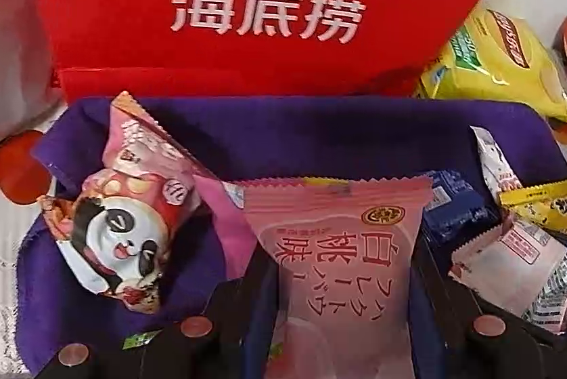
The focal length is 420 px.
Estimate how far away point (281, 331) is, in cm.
10.1
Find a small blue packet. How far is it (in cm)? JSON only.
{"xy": [458, 207], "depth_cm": 25.0}
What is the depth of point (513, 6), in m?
0.397
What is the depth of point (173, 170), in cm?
16.5
